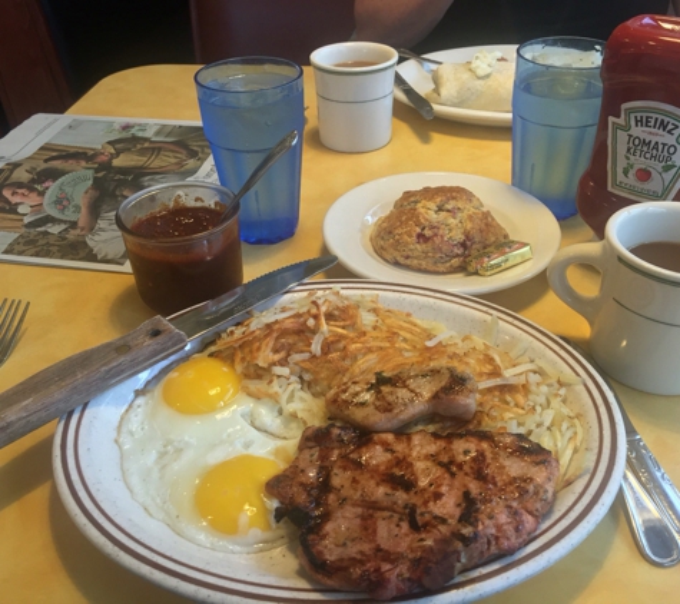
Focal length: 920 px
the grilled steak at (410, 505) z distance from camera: 42.8 cm
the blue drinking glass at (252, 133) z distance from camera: 62.7 cm
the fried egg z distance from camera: 47.6 cm
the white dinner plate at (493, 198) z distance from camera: 66.9 cm
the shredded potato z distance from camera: 53.0 cm
